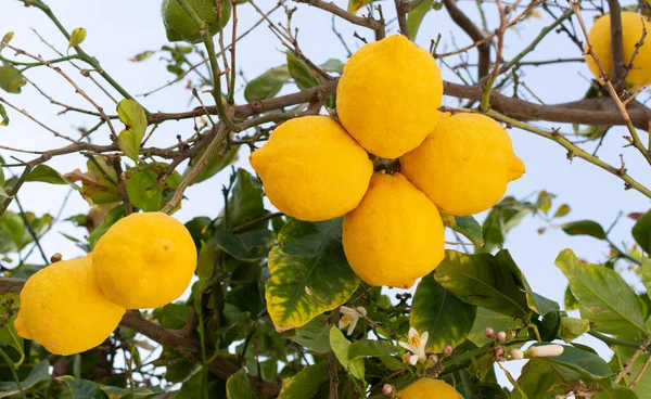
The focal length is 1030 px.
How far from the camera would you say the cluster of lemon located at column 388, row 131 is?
~67.4 cm
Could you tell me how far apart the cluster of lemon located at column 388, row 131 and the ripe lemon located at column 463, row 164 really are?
~5.6 cm
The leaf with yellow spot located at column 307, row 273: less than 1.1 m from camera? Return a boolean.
true
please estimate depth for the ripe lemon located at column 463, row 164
~68.7 cm
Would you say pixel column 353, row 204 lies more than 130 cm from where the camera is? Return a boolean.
false
